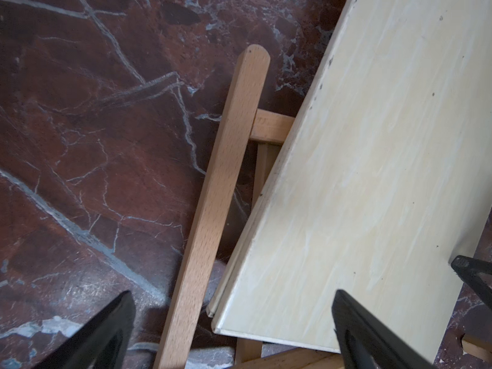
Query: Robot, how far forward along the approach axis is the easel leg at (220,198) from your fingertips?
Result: about 54 mm
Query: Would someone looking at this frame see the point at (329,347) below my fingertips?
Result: yep
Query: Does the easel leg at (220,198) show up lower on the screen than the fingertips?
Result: nope
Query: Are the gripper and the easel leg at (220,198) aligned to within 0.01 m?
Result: nope
